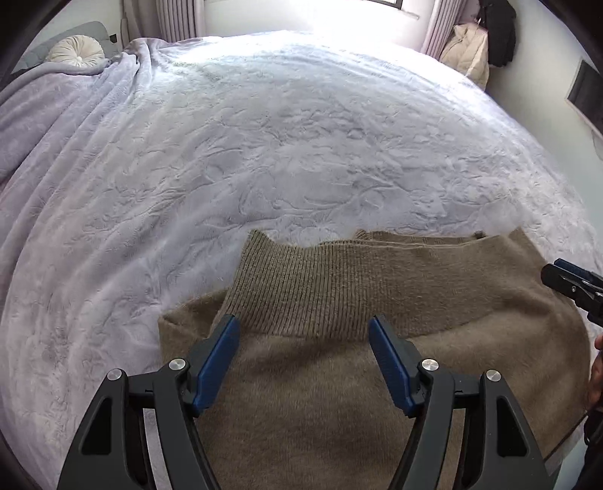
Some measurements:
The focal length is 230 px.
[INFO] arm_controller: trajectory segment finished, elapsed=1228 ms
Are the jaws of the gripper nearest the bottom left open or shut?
Open
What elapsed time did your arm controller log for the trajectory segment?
The logged elapsed time was 1228 ms.
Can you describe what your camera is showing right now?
Black grippers with blue pads are over a brown knit garment lying on a pale lavender bedspread, with curtains and hanging coats in the background.
Depth reading at the brown knit sweater at 339,377? Tell me briefly.
Estimated at 4.8 inches.
Is the camera more than 4 inches away from point 389,193? Yes or no?
Yes
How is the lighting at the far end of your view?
It is very bright there, with light washing out the area at the top of the picture.
Where along the depth axis is point 255,129, counting from the camera? Answer in a sentence.
I'd say 10.3 inches.
